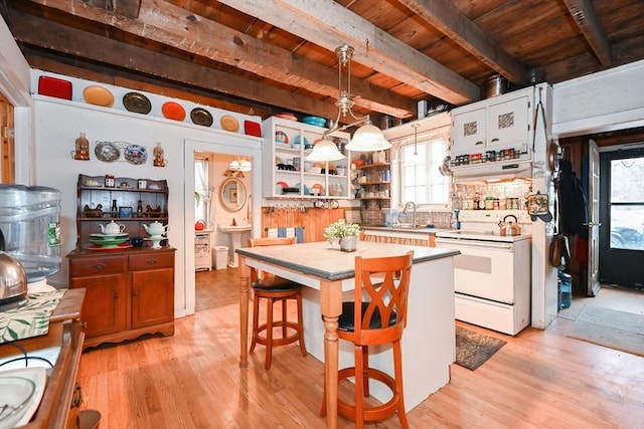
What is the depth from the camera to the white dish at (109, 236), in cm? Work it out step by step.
Opposite edges: (89, 236), (128, 236)
Physical span across the line of sight ~ 35.3 cm
Span in the image = 128 - 89 = 39 px
Focal length ~ 300 px
Depth = focal length * physical span / span in the image = 300 * 35.3 / 39 = 271.5 cm
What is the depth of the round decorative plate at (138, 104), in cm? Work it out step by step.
Opposite edges: (122, 103), (151, 103)
Physical span across the line of sight ~ 30.4 cm
Span in the image = 151 - 122 = 29 px
Depth = focal length * physical span / span in the image = 300 * 30.4 / 29 = 314.5 cm
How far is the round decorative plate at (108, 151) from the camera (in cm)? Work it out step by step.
Opposite edges: (94, 151), (120, 151)
Physical span across the line of sight ~ 26.2 cm
Span in the image = 120 - 94 = 26 px
Depth = focal length * physical span / span in the image = 300 * 26.2 / 26 = 302.3 cm
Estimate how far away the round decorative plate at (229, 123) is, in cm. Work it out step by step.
Opposite edges: (219, 123), (239, 123)
Physical span across the line of sight ~ 24.9 cm
Span in the image = 239 - 219 = 20 px
Depth = focal length * physical span / span in the image = 300 * 24.9 / 20 = 373.5 cm
